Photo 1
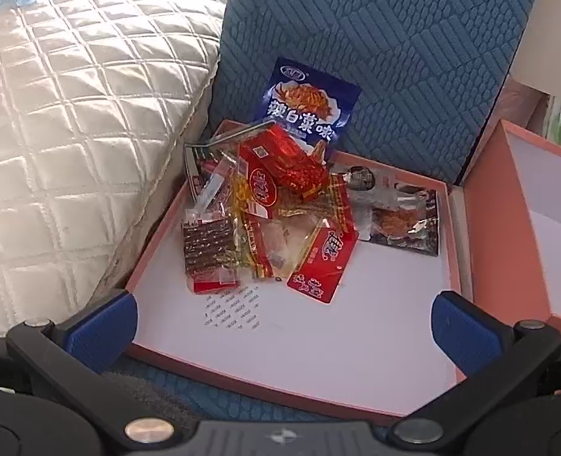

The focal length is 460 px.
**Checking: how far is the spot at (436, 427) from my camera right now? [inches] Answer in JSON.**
{"value_in": 2.5}

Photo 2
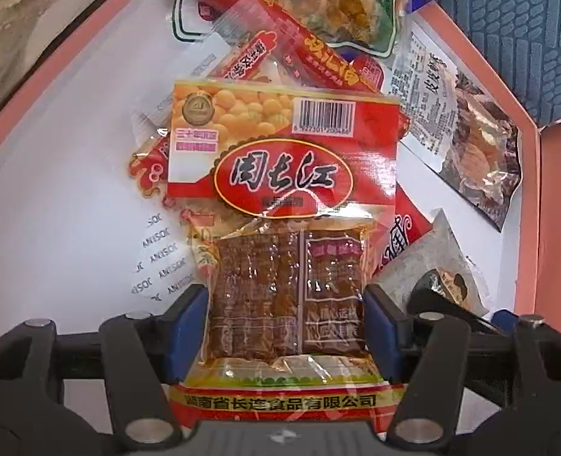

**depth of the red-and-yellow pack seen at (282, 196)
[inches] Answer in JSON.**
{"value_in": 6.7}

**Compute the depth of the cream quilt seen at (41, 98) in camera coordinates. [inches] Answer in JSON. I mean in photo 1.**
{"value_in": 14.1}

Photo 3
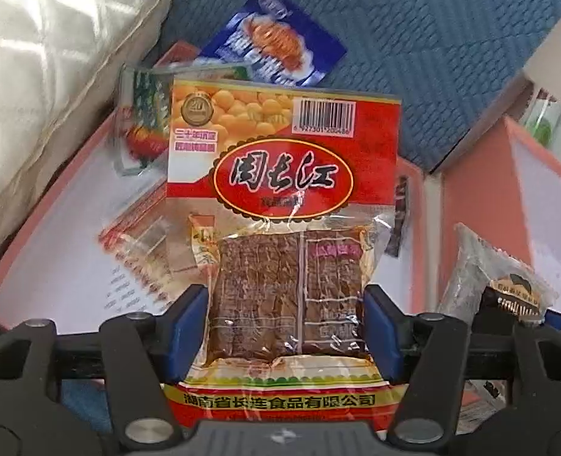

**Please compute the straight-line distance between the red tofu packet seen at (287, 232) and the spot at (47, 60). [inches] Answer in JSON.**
{"value_in": 7.3}

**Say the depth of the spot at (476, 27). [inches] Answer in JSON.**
{"value_in": 15.7}

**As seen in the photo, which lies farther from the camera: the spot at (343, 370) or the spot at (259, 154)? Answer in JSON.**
{"value": "spot at (259, 154)"}

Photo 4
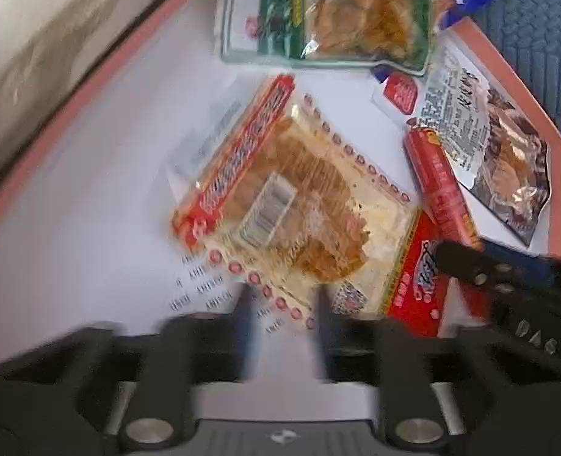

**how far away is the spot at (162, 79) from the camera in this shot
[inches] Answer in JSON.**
{"value_in": 7.0}

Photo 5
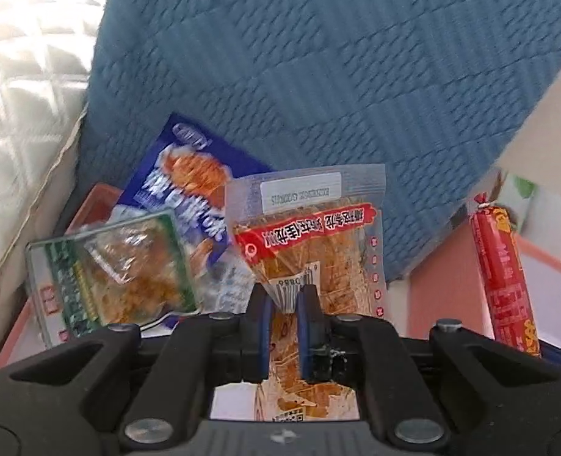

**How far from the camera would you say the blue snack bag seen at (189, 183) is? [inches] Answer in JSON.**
{"value_in": 16.4}

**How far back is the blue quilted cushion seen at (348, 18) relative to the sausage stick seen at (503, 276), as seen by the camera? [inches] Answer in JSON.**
{"value_in": 4.0}

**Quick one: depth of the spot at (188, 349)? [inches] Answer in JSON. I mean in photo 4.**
{"value_in": 3.5}

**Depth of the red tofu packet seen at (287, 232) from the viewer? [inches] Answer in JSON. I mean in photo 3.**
{"value_in": 6.5}

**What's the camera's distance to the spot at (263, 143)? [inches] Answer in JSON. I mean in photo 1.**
{"value_in": 21.1}

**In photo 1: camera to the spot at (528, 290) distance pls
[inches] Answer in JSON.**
{"value_in": 14.4}

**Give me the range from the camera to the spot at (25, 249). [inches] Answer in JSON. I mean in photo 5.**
{"value_in": 12.3}

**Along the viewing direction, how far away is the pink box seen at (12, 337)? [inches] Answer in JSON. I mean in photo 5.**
{"value_in": 12.0}

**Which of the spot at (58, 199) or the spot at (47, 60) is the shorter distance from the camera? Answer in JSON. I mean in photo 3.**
{"value": "spot at (47, 60)"}

